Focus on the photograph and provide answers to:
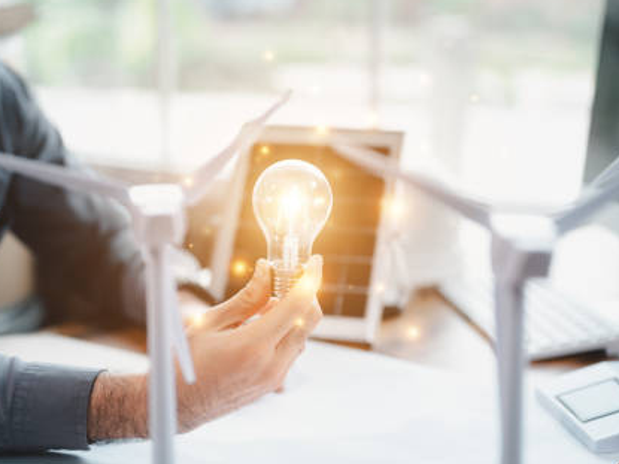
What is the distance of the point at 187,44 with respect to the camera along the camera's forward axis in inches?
150

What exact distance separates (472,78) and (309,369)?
73 cm

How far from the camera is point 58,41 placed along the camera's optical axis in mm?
3362

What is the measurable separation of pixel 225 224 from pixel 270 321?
52 centimetres

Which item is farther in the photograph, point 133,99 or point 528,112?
point 133,99

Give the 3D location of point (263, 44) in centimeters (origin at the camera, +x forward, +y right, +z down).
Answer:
(449, -25, -101)

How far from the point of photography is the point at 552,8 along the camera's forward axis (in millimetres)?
3750

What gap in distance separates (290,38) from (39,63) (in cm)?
135

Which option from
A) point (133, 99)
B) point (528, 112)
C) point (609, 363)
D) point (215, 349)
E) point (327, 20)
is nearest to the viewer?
point (215, 349)

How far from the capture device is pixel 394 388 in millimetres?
1056

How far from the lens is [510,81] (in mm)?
2985

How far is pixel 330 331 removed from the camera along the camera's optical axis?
121 centimetres

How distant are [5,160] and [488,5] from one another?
9.83 feet

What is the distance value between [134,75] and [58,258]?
244 centimetres

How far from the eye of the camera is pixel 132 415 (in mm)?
824

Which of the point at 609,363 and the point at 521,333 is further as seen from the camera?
the point at 609,363

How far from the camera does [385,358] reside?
1.15 m

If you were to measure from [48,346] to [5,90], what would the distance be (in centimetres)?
53

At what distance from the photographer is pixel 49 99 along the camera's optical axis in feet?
11.9

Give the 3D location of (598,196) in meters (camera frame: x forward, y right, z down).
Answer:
(0.60, 0.20, -0.03)

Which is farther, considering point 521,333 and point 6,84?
point 6,84

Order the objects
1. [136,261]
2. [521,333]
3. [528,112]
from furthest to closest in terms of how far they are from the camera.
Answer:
[528,112]
[136,261]
[521,333]

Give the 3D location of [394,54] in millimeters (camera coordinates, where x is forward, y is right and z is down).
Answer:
(2020, 203, -426)
